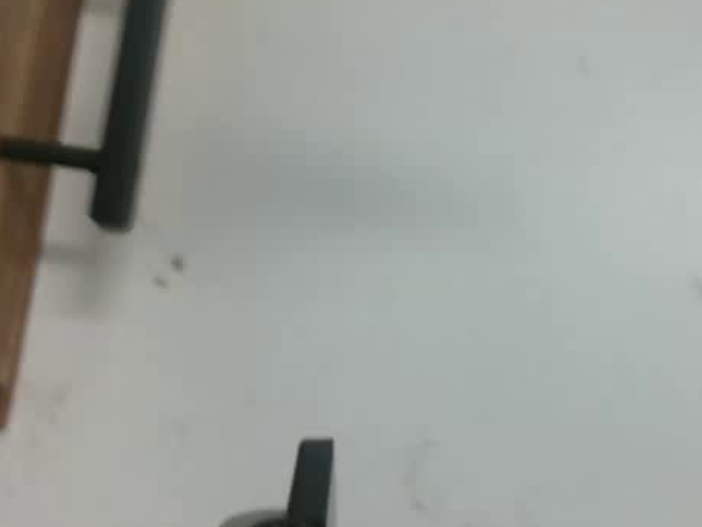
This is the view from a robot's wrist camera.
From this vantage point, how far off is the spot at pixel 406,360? Roughly 42.4 cm.
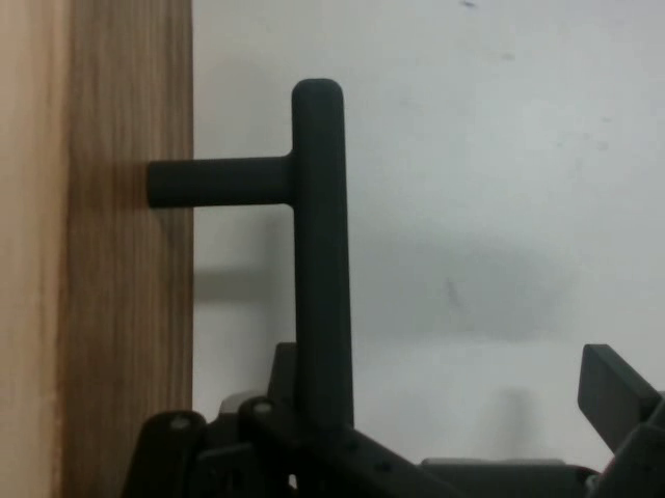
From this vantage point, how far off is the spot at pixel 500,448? Roughly 23.4 cm.
